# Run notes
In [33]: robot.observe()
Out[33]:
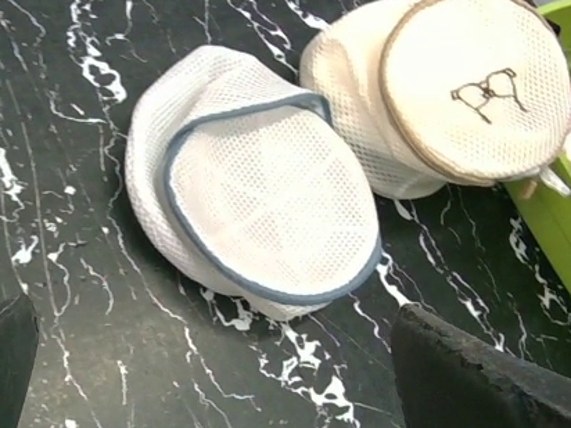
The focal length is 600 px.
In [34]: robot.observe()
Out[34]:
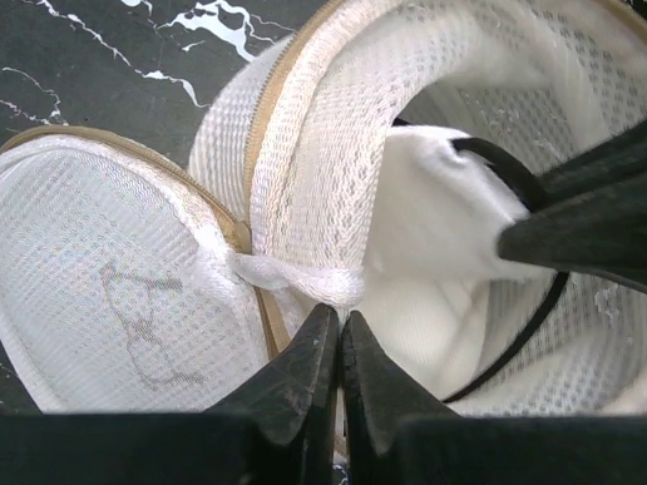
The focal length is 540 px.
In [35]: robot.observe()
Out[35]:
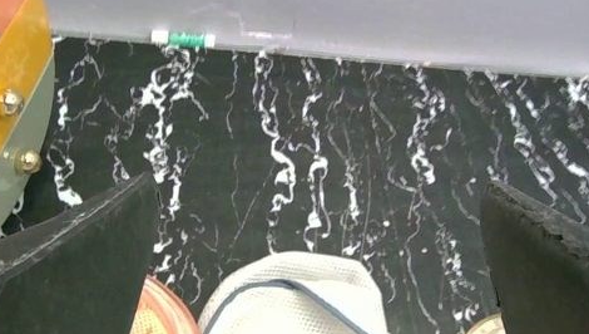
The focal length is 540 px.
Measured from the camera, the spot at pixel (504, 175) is 65.9 centimeters away.
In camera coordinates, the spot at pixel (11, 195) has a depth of 49.4 centimeters.
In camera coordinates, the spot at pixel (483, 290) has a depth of 56.1 centimeters.
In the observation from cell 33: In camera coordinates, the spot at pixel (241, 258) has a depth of 38.0 centimeters.
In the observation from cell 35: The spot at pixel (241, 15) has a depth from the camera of 69.8 centimeters.
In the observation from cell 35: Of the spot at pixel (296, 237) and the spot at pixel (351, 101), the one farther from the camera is the spot at pixel (351, 101).
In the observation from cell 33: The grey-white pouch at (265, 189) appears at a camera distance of 42.6 centimeters.
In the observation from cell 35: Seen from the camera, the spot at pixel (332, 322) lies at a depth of 45.3 centimeters.
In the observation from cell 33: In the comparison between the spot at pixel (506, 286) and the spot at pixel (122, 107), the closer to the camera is the spot at pixel (122, 107).
